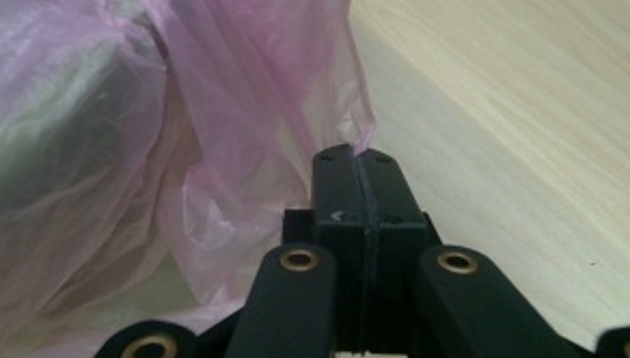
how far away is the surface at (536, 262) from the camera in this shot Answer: about 243 mm
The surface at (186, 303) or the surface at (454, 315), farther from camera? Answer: the surface at (186, 303)
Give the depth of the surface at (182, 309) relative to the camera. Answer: about 242 mm
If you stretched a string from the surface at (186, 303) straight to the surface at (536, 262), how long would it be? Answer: about 180 mm
